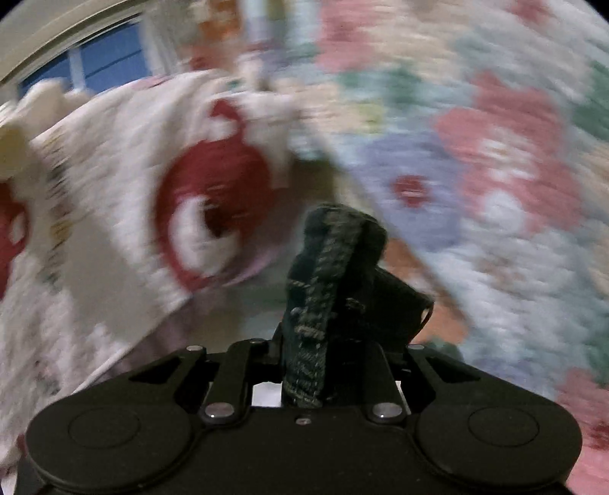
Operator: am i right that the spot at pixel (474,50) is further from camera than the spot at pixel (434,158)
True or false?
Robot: false
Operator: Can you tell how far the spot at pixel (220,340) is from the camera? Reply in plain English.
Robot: In this image, the depth of the spot at pixel (220,340) is roughly 0.397 m.
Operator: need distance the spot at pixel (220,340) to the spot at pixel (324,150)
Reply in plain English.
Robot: The real-world distance between the spot at pixel (220,340) and the spot at pixel (324,150) is approximately 0.295 m.
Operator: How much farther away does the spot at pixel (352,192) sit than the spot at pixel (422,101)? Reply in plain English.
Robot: Taking the spot at pixel (422,101) as the reference, the spot at pixel (352,192) is farther away by 0.121 m.
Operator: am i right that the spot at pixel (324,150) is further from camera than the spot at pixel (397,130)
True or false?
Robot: true
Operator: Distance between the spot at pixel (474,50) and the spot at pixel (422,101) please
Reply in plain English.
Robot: distance from the spot at pixel (474,50) to the spot at pixel (422,101) is roughly 0.086 m
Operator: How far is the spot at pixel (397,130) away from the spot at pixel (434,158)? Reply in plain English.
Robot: A string stretched from the spot at pixel (397,130) to the spot at pixel (434,158) would measure 0.058 m.
